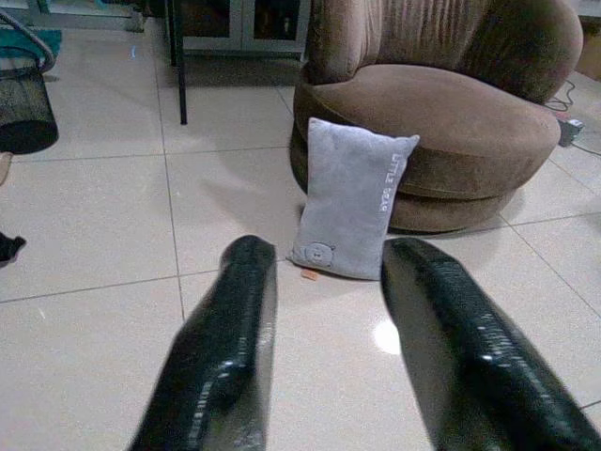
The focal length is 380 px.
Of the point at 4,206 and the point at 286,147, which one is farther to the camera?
the point at 286,147

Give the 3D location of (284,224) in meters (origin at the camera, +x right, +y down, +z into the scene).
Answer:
(-0.055, 0.004, 1.134)

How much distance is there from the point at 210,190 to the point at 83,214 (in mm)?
362

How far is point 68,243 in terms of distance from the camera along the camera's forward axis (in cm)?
97.4

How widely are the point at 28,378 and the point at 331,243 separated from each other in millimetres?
688

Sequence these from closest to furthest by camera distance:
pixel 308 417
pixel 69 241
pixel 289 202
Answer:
pixel 308 417 < pixel 69 241 < pixel 289 202

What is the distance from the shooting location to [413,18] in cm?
118.7

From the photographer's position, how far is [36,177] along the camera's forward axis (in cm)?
113.2

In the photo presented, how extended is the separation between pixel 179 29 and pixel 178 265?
2.625 ft

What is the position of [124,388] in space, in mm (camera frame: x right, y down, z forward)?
(-351, 326, 748)

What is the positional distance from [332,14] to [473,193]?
0.594 metres

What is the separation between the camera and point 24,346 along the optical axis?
0.780 m

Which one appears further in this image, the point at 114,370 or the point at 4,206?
the point at 4,206

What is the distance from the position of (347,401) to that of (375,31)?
1.021m

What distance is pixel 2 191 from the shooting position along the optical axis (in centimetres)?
107.1

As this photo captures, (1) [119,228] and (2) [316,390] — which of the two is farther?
(1) [119,228]

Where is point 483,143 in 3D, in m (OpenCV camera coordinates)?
(0.445, -0.196, 0.938)

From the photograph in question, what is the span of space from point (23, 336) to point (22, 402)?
143 millimetres

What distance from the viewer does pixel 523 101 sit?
3.829 ft

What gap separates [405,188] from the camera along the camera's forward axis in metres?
1.026

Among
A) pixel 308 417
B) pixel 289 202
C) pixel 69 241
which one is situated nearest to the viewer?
pixel 308 417

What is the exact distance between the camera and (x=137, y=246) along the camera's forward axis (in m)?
0.998

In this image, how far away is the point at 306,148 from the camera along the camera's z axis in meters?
1.167
